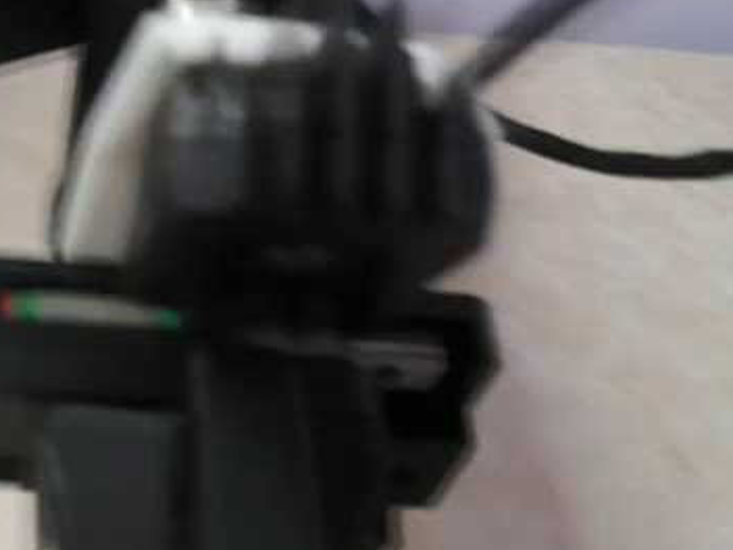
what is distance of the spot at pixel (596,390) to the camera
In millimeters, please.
474mm
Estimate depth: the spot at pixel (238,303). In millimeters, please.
129mm
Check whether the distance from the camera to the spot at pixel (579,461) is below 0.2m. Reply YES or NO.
NO
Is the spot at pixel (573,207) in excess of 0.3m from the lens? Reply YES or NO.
YES
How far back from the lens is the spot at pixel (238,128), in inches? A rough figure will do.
4in
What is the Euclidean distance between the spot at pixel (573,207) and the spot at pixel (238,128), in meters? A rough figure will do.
0.52m
